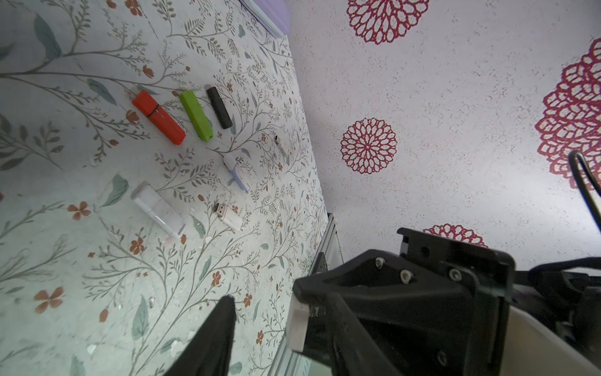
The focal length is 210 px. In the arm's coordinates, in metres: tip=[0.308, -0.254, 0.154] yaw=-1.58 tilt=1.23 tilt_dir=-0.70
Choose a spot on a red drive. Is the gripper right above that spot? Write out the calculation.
Red drive: pixel (145, 102)
Spot straight below the gripper: (118, 290)
Offset right in the image ≈ -0.016 m, ignoring height (the point only appears right of the landing spot because of the viewpoint)
Offset up in the image ≈ 0.152 m
Image right, in the arm's axes = (cos(yaw), sin(yaw)) = (cos(-1.58), sin(-1.58)) = (-0.009, -1.000)
Image up, in the arm's axes = (-sin(yaw), cos(yaw)) = (1.000, -0.009)
Move = offset right · image right + offset up · image up = -0.016 · (-0.009, -1.000) + 0.152 · (1.000, -0.009) = (0.152, 0.015) m
Goal = tip + move = (0.308, -0.254) + (0.152, 0.015) = (0.460, -0.239) m
Length of the move = √(0.152² + 0.015²) = 0.153 m
Lined up (within 0.02 m)? 0.153 ≥ 0.02, so no
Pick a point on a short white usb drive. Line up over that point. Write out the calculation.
Short white usb drive: pixel (228, 217)
Spot straight below the gripper: (118, 290)
Offset right in the image ≈ 0.108 m
Offset up in the image ≈ 0.073 m
Image right, in the arm's axes = (cos(yaw), sin(yaw)) = (cos(-1.58), sin(-1.58)) = (-0.009, -1.000)
Image up, in the arm's axes = (-sin(yaw), cos(yaw)) = (1.000, -0.009)
Move = offset right · image right + offset up · image up = 0.108 · (-0.009, -1.000) + 0.073 · (1.000, -0.009) = (0.072, -0.109) m
Goal = tip + move = (0.308, -0.254) + (0.072, -0.109) = (0.380, -0.363) m
Length of the move = √(0.072² + (-0.109)²) = 0.131 m
Already lined up (within 0.02 m)? 0.131 ≥ 0.02, so no
